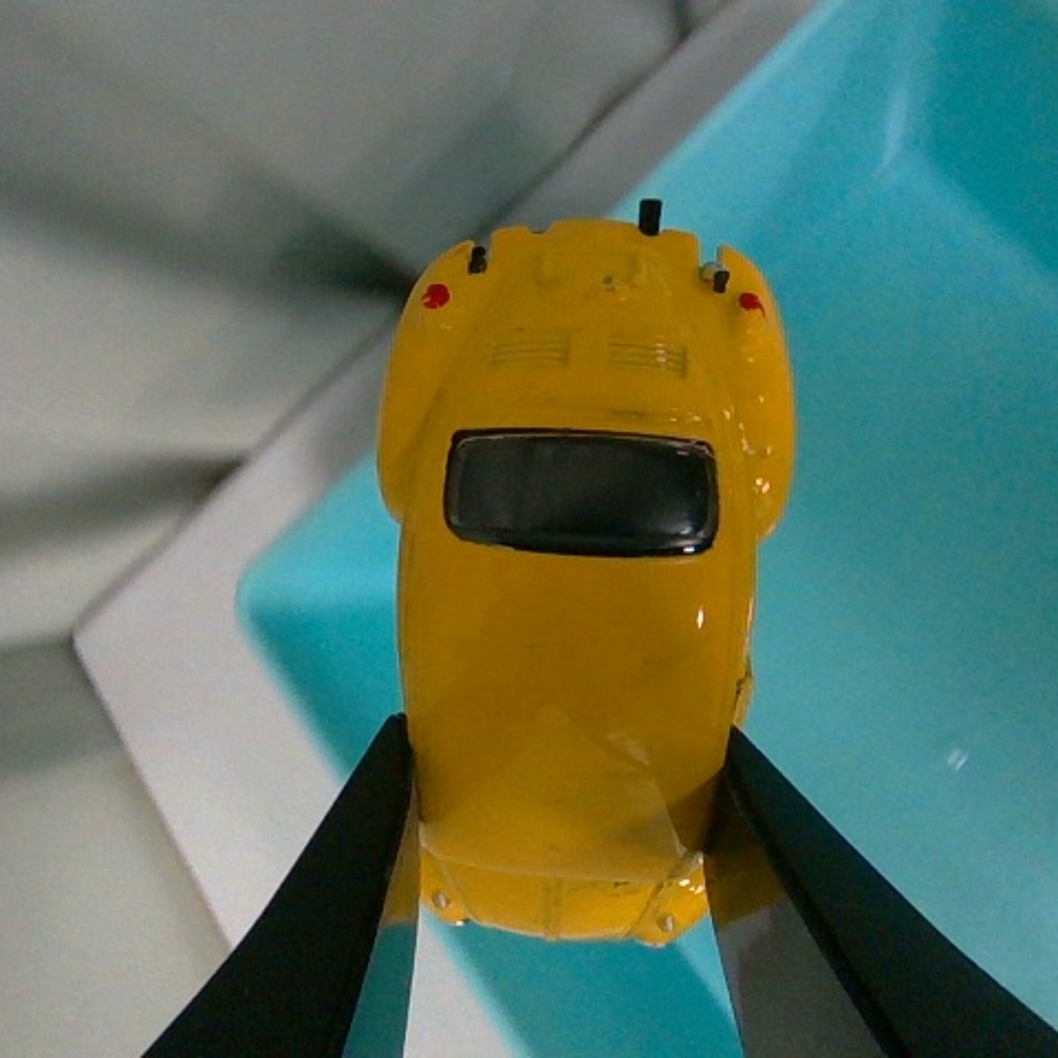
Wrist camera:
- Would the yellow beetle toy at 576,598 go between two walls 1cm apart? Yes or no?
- No.
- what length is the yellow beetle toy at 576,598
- 8cm.
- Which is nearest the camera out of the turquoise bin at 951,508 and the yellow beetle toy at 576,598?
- The yellow beetle toy.
